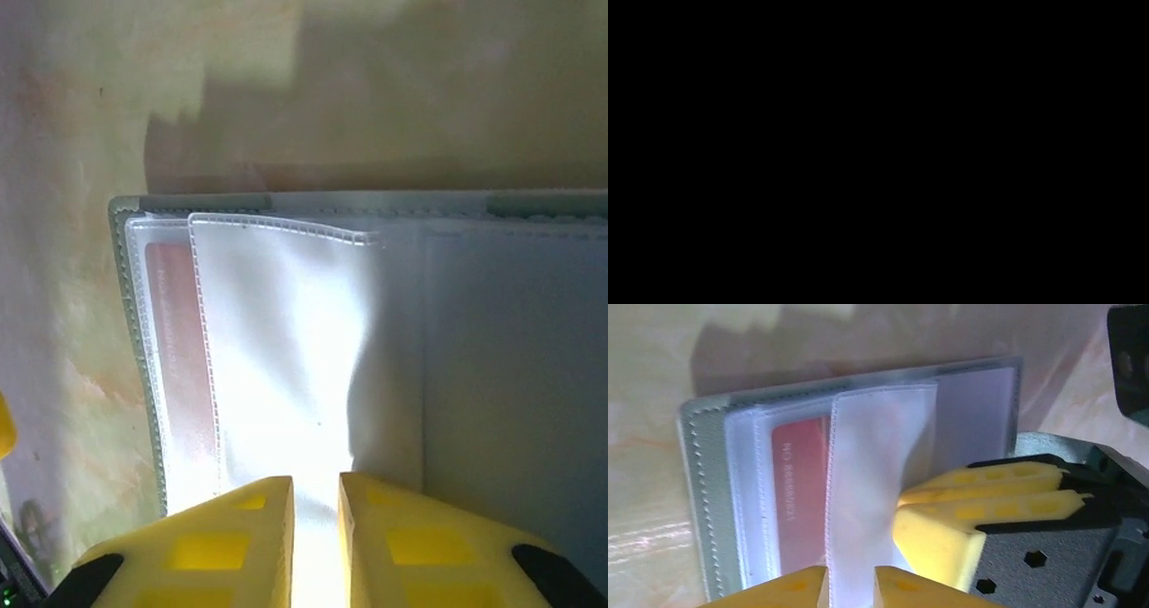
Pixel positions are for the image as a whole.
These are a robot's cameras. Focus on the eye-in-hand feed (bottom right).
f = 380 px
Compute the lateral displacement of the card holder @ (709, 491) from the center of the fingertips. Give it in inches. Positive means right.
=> -1.6
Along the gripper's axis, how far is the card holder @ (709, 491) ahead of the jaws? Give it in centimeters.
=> 2.1
